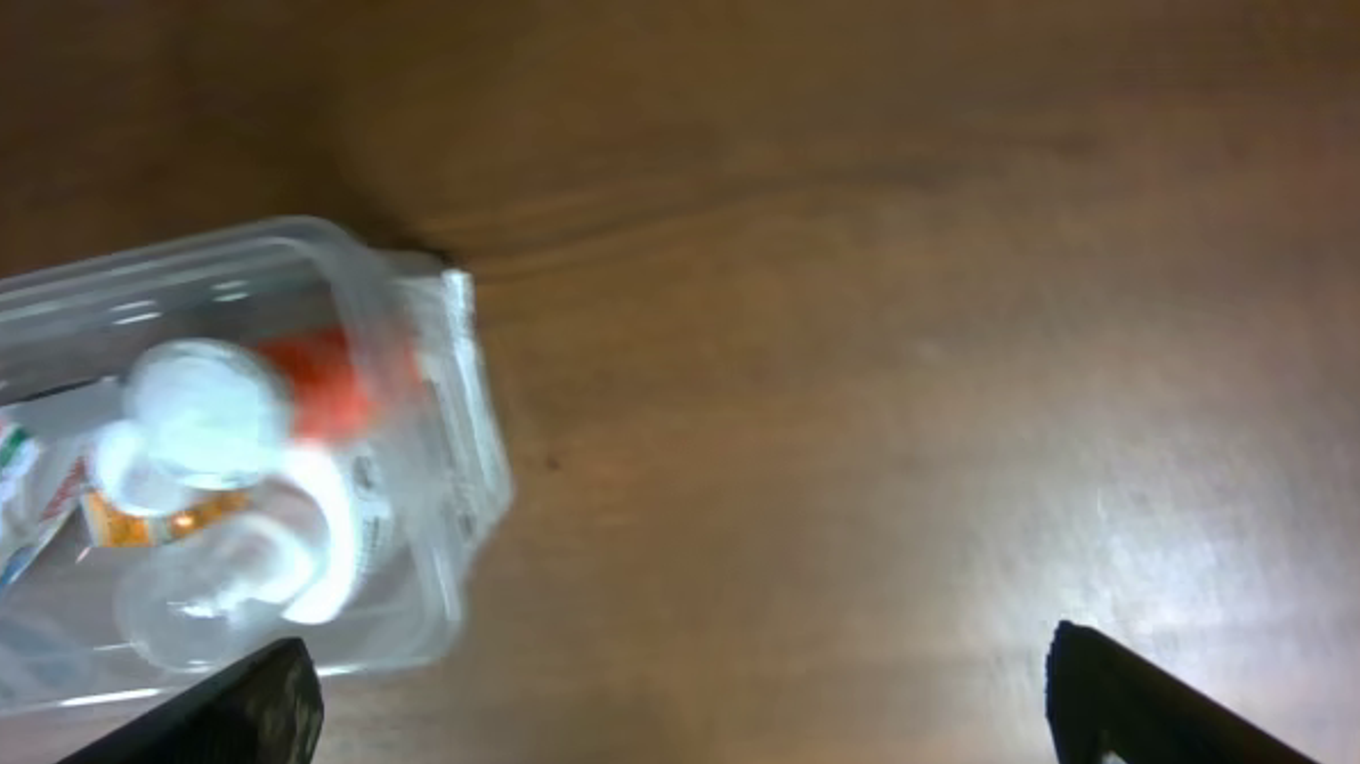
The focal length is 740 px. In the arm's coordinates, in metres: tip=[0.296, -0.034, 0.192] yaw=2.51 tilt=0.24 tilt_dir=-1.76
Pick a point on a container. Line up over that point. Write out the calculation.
Container: pixel (62, 662)
Where the gripper would land: (709, 389)
Offset right in the picture ≈ -0.313 m
Offset up in the picture ≈ -0.146 m
Picture right, in the arm's axes = (cos(yaw), sin(yaw)) = (cos(2.51), sin(2.51)) = (-0.807, 0.590)
Picture up, in the arm's axes = (-sin(yaw), cos(yaw)) = (-0.590, -0.807)
Move = offset right × picture right + offset up × picture up = -0.313 × (-0.807, 0.590) + (-0.146) × (-0.590, -0.807) = (0.339, -0.067) m
Goal = tip + move = (0.296, -0.034) + (0.339, -0.067) = (0.635, -0.101) m
Length of the move = √(0.339² + (-0.067)²) = 0.346 m
Already lined up (within 0.02 m)? 0.346 ≥ 0.02, so no
